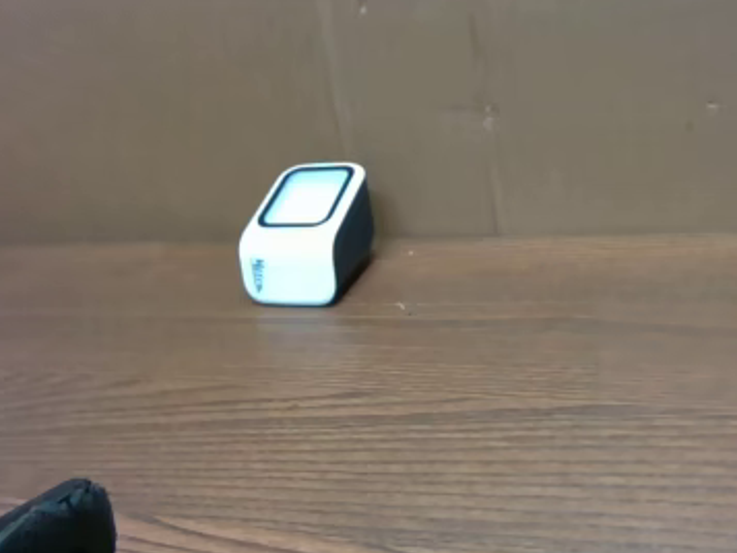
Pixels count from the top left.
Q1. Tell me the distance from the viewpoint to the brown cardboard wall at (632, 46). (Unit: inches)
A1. Maybe 20.7 inches.

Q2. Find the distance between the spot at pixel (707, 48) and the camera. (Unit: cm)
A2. Roughly 50.5 centimetres.

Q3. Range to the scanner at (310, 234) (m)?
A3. 0.565 metres from the camera.

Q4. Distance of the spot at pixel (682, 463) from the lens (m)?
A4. Close to 0.332 metres.

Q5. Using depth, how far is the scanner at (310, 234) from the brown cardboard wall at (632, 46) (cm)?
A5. Around 30.8 centimetres.

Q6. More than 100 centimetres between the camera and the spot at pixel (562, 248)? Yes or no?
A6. no

